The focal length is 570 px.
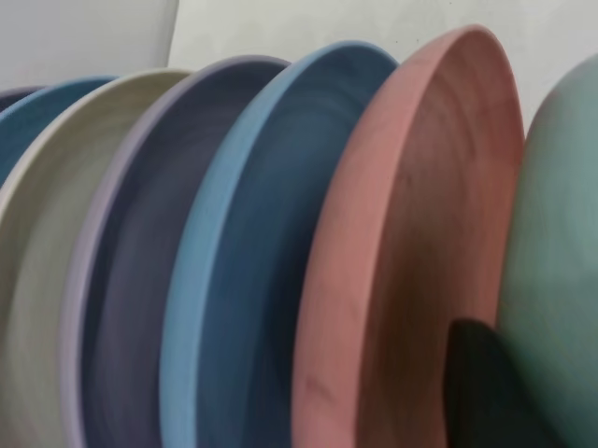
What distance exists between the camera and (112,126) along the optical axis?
0.218 m

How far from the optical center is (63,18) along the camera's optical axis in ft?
1.238

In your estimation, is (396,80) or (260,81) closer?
(396,80)

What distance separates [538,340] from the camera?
10.4cm

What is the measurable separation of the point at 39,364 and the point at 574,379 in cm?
16.1

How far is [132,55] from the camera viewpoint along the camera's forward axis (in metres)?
0.423

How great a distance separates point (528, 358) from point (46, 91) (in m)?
0.203

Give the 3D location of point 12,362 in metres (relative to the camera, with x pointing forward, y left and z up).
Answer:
(0.181, 0.092, -0.042)

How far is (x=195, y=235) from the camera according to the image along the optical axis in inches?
5.87

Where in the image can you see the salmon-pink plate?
(420, 233)

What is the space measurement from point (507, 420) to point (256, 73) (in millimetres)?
166

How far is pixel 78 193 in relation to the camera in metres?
0.206

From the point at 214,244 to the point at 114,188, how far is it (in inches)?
1.61

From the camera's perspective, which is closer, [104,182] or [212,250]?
[212,250]

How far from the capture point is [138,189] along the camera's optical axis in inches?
6.84

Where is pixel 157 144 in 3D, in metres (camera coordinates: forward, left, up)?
(0.181, 0.047, 0.027)

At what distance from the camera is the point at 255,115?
16.9 centimetres

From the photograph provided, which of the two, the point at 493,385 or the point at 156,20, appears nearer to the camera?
the point at 493,385
